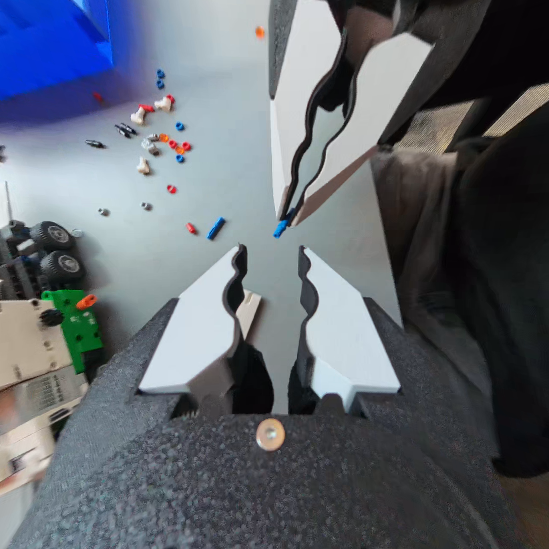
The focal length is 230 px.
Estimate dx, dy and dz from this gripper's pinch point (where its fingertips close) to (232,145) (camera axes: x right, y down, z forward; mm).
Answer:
(-41, -112, 72)

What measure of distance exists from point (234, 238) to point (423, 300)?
0.269m

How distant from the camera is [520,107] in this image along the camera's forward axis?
868 millimetres

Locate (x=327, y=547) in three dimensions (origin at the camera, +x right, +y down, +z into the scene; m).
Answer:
(0.008, 0.043, 0.037)

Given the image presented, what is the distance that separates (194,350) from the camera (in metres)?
0.073

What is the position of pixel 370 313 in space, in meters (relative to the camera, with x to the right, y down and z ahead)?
(0.036, 0.015, 0.087)

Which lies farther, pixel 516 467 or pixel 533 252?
pixel 516 467

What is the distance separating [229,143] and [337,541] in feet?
0.855

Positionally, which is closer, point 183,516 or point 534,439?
point 183,516

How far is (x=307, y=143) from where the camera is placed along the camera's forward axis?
129mm

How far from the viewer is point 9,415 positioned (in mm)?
142

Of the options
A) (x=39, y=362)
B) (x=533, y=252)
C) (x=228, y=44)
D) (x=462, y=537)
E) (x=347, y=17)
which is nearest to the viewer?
(x=462, y=537)

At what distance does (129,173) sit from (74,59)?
0.420 ft

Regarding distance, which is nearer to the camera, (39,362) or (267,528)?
(267,528)

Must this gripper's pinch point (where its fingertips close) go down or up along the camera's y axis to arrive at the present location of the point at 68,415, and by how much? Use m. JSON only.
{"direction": "down", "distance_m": 0.112}

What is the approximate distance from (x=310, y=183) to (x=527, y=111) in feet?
4.260

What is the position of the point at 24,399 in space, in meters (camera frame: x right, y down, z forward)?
(-0.158, 0.079, 0.145)

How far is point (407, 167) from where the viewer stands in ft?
1.100

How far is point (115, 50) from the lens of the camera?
0.822ft

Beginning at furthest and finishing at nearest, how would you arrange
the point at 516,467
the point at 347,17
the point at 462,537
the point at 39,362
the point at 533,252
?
the point at 516,467 → the point at 533,252 → the point at 39,362 → the point at 347,17 → the point at 462,537

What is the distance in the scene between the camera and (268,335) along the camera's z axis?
20.4 centimetres

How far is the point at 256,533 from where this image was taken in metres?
0.038

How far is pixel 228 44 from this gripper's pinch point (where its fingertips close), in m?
0.239

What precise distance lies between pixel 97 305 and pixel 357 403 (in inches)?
10.00

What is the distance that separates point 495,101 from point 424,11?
1.091ft

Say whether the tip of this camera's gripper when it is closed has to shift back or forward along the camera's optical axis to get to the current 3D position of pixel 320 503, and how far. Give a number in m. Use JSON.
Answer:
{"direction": "back", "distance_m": 0.112}

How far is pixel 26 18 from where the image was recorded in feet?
0.636
